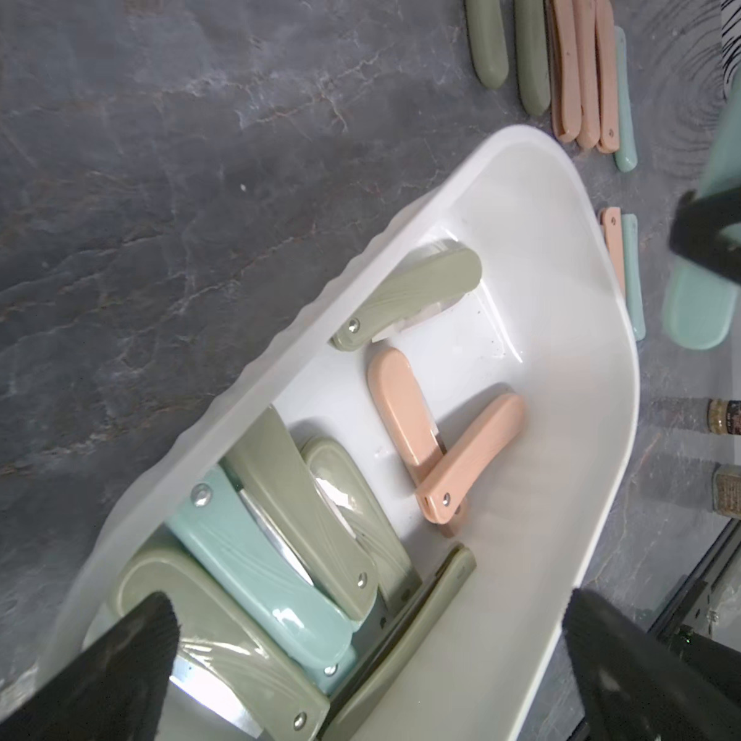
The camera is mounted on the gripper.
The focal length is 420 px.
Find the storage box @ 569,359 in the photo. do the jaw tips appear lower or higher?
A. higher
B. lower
B
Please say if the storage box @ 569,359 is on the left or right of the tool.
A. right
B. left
A
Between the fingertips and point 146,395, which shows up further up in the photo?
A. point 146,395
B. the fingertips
A
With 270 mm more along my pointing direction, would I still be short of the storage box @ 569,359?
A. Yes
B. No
B
